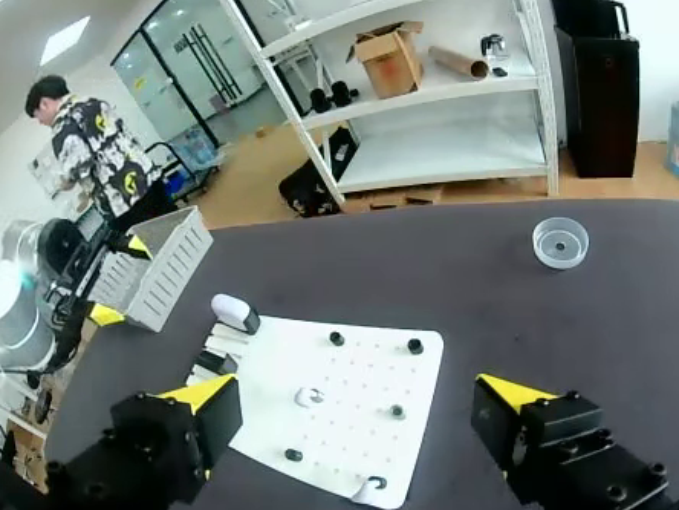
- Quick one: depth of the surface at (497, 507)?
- 15.7 cm
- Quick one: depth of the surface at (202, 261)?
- 57.2 cm
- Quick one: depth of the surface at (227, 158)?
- 360.5 cm
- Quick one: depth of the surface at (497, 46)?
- 107.2 cm
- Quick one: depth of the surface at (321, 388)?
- 29.0 cm
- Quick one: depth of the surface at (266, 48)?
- 117.8 cm
